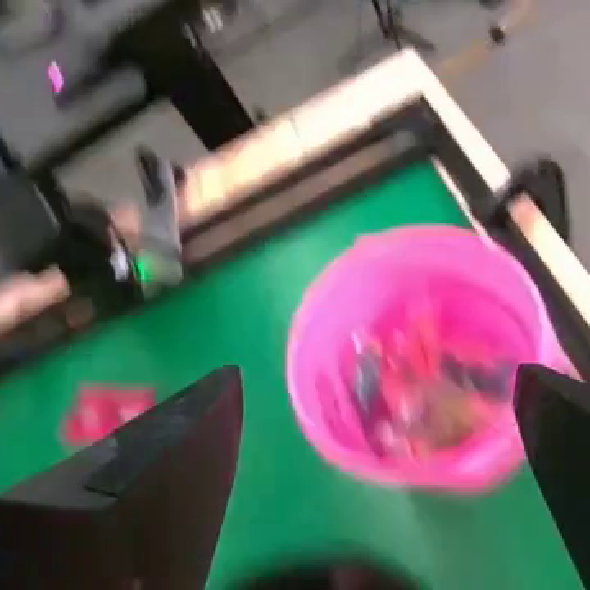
The forward offset of the pink bucket at (376, 385) from the gripper's fingertips along the gripper's axis is 0.217 meters.
